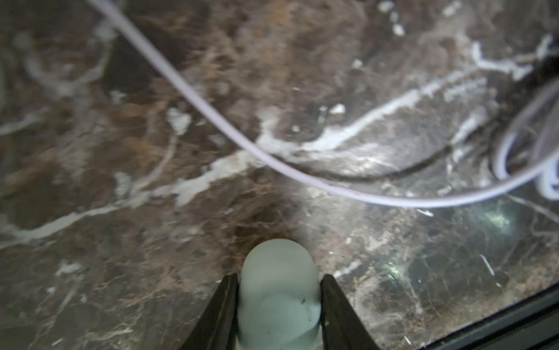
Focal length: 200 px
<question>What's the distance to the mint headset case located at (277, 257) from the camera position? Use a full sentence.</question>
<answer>Seen from the camera, the mint headset case located at (277, 257) lies at a depth of 0.097 meters.</answer>
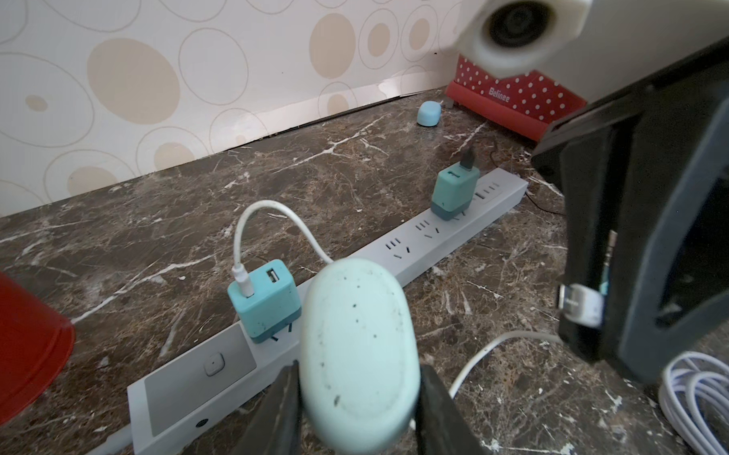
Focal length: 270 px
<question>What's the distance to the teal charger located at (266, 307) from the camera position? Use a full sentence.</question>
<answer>Seen from the camera, the teal charger located at (266, 307) lies at a depth of 0.178 meters.</answer>
